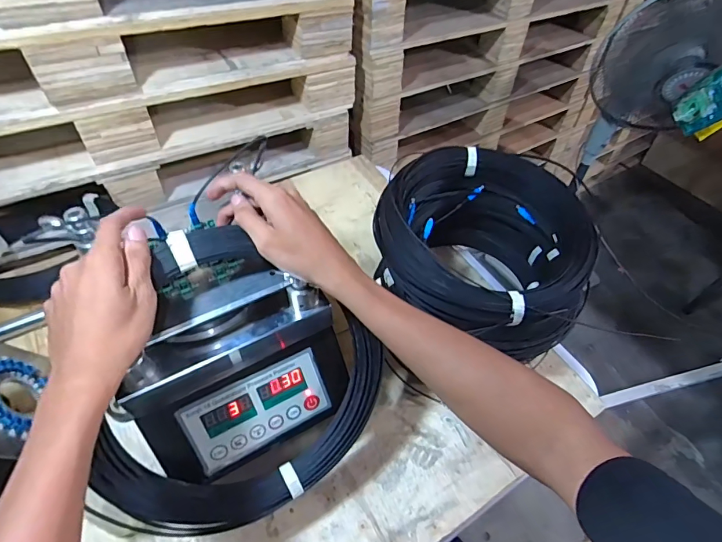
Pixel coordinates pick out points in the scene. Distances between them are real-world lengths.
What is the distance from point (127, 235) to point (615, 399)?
1.757 meters

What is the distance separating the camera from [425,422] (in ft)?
2.104

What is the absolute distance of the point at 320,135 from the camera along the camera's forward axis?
1.093m

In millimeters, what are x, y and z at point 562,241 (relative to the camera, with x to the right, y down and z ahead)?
(314, -46, 644)

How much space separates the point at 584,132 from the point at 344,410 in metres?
1.637

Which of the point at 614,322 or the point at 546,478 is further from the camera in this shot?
the point at 614,322

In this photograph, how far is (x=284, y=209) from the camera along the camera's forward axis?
1.362 feet

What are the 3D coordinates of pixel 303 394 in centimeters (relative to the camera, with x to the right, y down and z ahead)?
(-6.7, 14.7, 52.5)

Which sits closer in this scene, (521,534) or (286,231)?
(286,231)

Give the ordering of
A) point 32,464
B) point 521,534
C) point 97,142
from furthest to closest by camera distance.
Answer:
point 521,534
point 97,142
point 32,464

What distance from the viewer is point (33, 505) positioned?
0.279 meters

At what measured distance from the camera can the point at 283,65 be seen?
92.9 cm

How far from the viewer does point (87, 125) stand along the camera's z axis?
2.712 feet

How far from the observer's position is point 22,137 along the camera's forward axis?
0.944 metres

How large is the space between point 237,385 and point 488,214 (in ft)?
1.752

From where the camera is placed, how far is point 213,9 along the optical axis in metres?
0.794

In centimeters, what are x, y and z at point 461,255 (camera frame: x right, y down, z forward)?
(20.9, -3.3, 87.4)

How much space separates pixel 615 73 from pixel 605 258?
758 millimetres

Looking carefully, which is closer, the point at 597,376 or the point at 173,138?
the point at 173,138

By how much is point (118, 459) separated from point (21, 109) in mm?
658

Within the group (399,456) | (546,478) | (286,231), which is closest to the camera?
(546,478)

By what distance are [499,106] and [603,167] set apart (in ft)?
3.419

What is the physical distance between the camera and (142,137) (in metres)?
0.880
